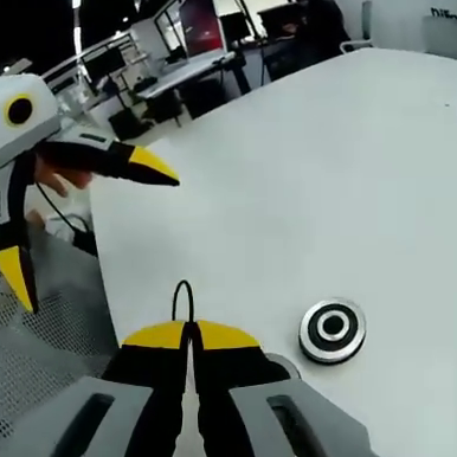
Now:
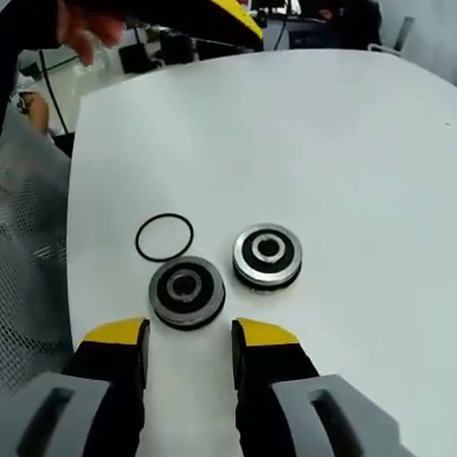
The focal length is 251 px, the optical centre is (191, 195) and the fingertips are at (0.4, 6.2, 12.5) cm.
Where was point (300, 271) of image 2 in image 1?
[365, 334]
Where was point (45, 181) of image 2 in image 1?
[77, 289]
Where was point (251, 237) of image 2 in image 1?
[315, 318]
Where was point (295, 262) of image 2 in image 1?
[360, 330]
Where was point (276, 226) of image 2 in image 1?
[336, 299]
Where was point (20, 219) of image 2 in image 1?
[66, 336]
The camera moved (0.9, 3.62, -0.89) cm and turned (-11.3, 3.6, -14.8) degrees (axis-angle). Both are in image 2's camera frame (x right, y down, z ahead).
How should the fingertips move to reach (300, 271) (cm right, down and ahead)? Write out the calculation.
Match in image 1: (365, 334)
Lens distortion: too large to triangulate
Depth by eye ≈ 13.6 cm
Right of the camera ≈ 6.6 cm
Down from the camera ≈ 4.6 cm
Offset = (right, down, depth) − fingertips = (6.6, 4.6, 13.6) − (0.4, 6.2, 12.5) = (6.2, -1.6, 1.1) cm
Is that point where the fingertips would close? no
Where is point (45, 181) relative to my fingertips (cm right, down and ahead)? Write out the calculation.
Match in image 1: (77, 289)
Lens distortion: too large to triangulate
Depth by eye ≈ 24.9 cm
Right of the camera ≈ -16.4 cm
Down from the camera ≈ -1.6 cm
Offset = (right, down, depth) − fingertips = (-16.4, -1.6, 24.9) − (0.4, 6.2, 12.5) = (-16.8, -7.8, 12.4) cm
Is that point where the fingertips would close? no
